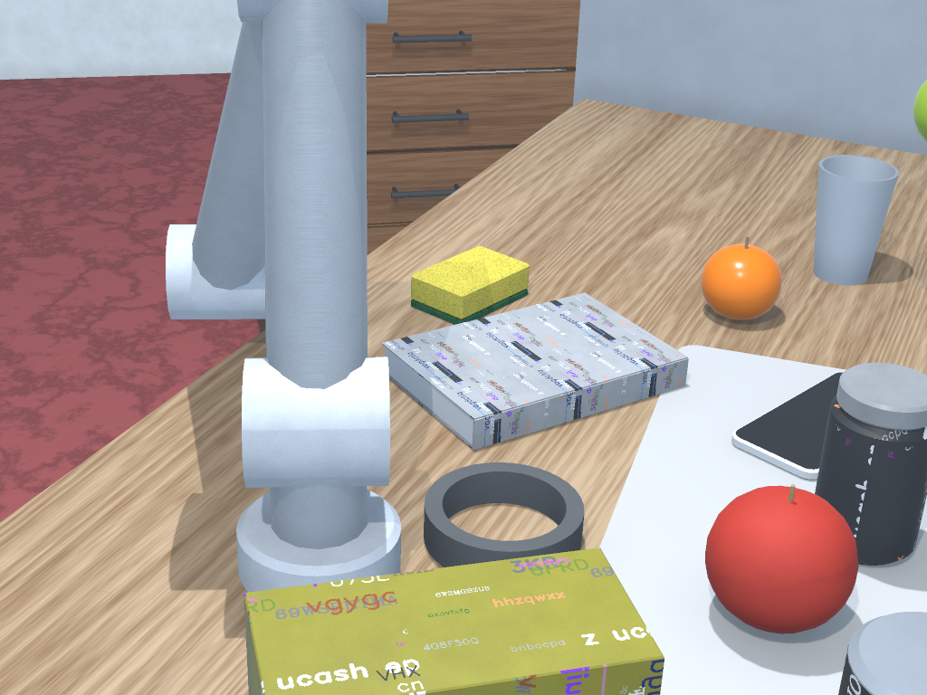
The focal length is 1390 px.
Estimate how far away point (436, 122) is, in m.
2.314
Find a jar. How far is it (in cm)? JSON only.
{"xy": [877, 459], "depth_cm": 80.4}
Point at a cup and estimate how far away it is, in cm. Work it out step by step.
Location: (850, 215)
Edges: (852, 284), (859, 155)
Size in pixels = sqrt((859 - 852)^2 + (284 - 155)^2) = 129 px
Actual size: about 11.4 cm
Depth = focal length * actual size / size in pixels = 1390 * 11.4 / 129 = 122.8 cm
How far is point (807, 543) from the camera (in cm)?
74.2
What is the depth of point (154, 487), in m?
0.895
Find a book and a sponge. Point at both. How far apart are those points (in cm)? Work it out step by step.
Book: at (532, 368), depth: about 100.3 cm
Sponge: at (469, 285), depth: about 111.8 cm
Difference in the image plane: about 7.9 cm
Depth difference = 111.8 - 100.3 = 11.5 cm
Straight-line distance = sqrt(difference in the image plane^2 + depth difference^2) = sqrt(7.9^2 + 11.5^2) = 14.0 cm
